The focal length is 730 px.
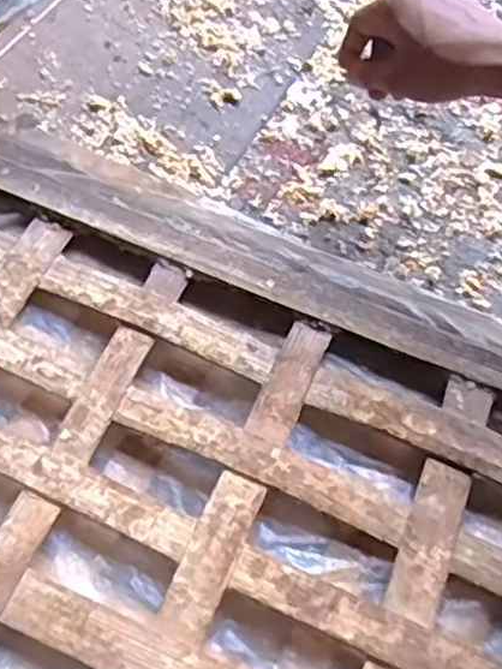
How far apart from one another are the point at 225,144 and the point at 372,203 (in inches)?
5.47

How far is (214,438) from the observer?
0.46 metres

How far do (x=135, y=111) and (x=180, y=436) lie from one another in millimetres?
314

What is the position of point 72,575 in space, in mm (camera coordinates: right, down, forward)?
(-100, 135, 442)

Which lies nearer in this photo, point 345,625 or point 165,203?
point 345,625

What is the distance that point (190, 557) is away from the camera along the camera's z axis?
1.418ft

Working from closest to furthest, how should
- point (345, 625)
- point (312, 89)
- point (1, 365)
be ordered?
point (345, 625), point (1, 365), point (312, 89)

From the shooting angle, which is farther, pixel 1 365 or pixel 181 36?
pixel 181 36

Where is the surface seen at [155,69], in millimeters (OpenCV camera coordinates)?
(-88, -244, 655)

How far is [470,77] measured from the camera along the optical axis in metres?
0.42

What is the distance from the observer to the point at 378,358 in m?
0.48

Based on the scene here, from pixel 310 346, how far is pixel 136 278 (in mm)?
131

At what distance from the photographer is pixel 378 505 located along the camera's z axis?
444 mm

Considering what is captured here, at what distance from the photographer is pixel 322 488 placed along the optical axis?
448mm

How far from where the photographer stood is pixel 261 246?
524 mm

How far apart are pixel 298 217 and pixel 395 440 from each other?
8.44 inches

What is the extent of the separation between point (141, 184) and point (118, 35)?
20.3 centimetres

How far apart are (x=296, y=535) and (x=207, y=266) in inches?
7.24

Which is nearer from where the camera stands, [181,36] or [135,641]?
[135,641]

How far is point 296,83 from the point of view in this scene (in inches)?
26.40

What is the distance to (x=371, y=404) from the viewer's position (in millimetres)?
463

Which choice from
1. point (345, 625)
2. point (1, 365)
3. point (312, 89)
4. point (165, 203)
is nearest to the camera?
point (345, 625)

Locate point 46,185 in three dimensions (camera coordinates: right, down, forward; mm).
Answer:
(-149, -109, 536)
